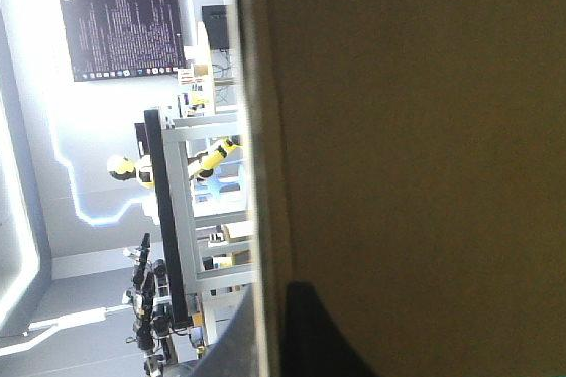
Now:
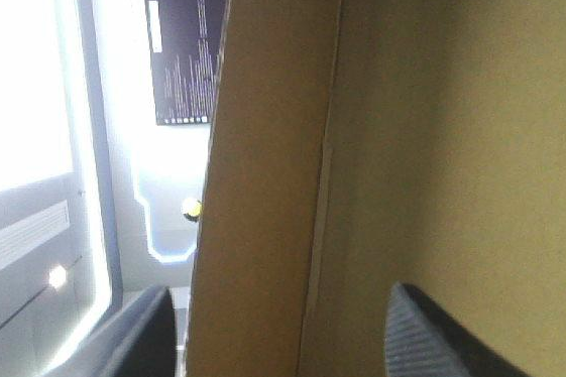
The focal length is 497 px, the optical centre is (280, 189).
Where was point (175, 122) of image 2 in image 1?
[94, 77]
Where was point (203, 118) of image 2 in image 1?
[125, 71]
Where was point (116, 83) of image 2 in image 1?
[24, 33]
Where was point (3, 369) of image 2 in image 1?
out of view
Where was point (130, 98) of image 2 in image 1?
[42, 50]
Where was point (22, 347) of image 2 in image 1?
out of view
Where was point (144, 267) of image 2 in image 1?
[73, 232]
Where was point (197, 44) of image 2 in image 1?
out of view
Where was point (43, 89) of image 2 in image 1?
out of view
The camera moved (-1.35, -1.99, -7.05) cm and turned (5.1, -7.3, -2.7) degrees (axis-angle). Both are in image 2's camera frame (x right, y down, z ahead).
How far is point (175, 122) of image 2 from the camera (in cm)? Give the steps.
Match in image 1: (94, 77)
Lens distortion: small
With the camera's turn undone = (94, 77) rotated by (-5.1, 7.3, 2.7) degrees = (170, 119)
Shift in x = 170 - 175 = -5 px, too small to triangulate
Estimated depth ≈ 494.7 cm
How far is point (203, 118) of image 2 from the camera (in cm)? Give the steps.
Match in image 1: (125, 71)
Lens distortion: small
With the camera's turn undone = (125, 71) rotated by (-5.1, 7.3, 2.7) degrees = (199, 114)
Shift in x = 199 - 203 = -4 px, too small to triangulate
Estimated depth ≈ 495.7 cm
